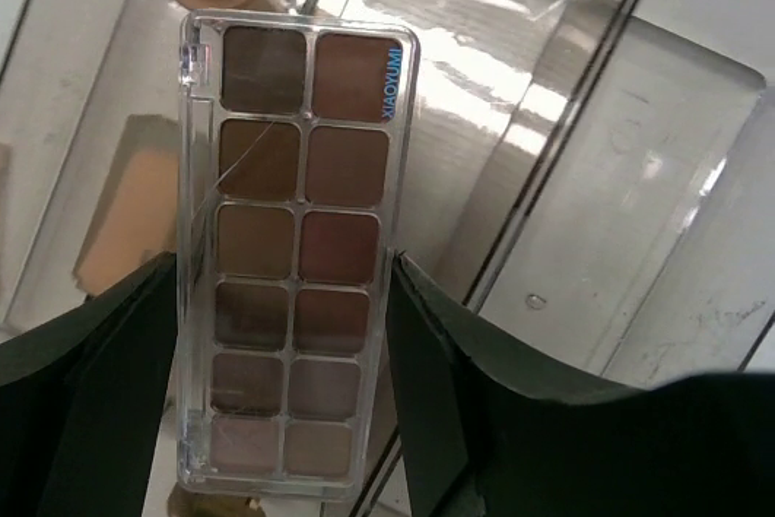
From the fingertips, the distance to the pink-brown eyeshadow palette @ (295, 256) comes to 1 centimeter.
